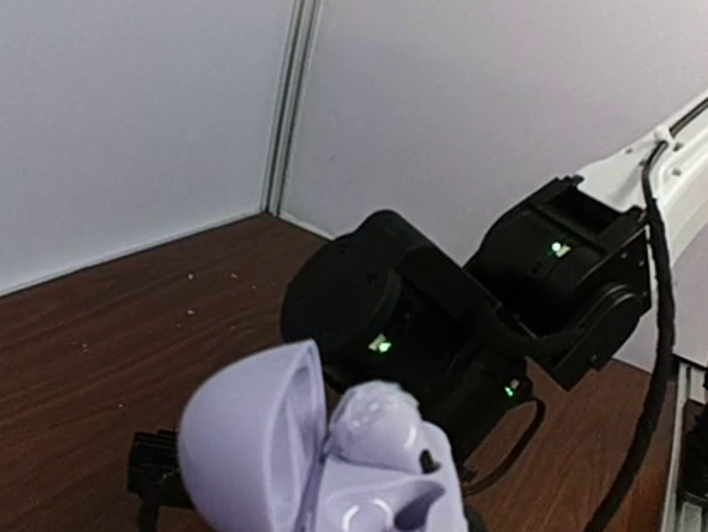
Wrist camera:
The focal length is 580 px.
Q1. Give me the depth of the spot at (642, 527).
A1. 17.3 inches

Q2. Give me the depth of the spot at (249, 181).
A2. 37.8 inches

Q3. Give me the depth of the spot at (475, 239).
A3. 33.8 inches

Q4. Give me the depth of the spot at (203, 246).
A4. 31.9 inches

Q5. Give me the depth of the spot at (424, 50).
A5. 32.3 inches

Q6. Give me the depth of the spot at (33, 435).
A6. 16.4 inches

